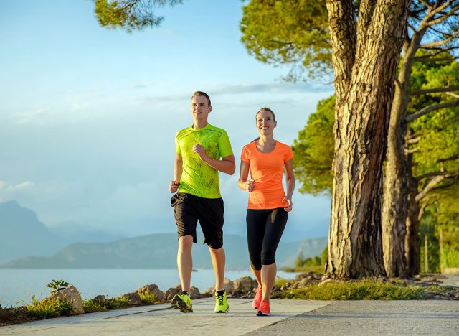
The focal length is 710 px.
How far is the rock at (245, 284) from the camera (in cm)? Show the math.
Edges: (233, 284), (256, 284)
Physical span ≈ 36.3 cm
Span in the image = 256 - 233 = 23 px
Distance from the camera = focal length · physical span / span in the image = 710 · 36.3 / 23 = 1120.6 cm
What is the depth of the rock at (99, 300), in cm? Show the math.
Edges: (92, 299), (106, 299)
Physical span ≈ 16.1 cm
Span in the image = 106 - 92 = 14 px
Distance from the camera = focal length · physical span / span in the image = 710 · 16.1 / 14 = 816.5 cm
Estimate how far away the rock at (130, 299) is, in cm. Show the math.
Edges: (122, 298), (140, 298)
Physical span ≈ 21.5 cm
Span in the image = 140 - 122 = 18 px
Distance from the camera = focal length · physical span / span in the image = 710 · 21.5 / 18 = 848.1 cm
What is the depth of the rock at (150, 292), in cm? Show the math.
Edges: (136, 290), (165, 298)
Physical span ≈ 38.8 cm
Span in the image = √((165 - 136)² + (298 - 290)²) = 30 px
Distance from the camera = focal length · physical span / span in the image = 710 · 38.8 / 30 = 918.3 cm
